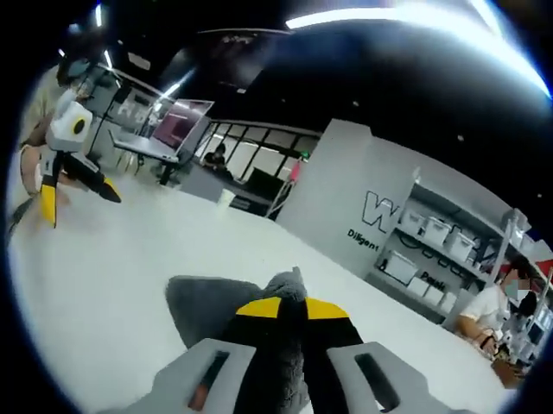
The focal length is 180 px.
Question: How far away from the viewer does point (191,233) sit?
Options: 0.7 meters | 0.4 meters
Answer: 0.4 meters

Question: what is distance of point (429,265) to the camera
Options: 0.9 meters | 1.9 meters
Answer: 1.9 meters

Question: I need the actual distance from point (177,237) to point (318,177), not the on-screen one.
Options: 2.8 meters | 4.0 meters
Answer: 2.8 meters

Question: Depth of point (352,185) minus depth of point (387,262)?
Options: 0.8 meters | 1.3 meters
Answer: 0.8 meters

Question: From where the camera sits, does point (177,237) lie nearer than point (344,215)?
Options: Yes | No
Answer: Yes

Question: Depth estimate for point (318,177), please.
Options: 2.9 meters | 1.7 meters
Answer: 2.9 meters

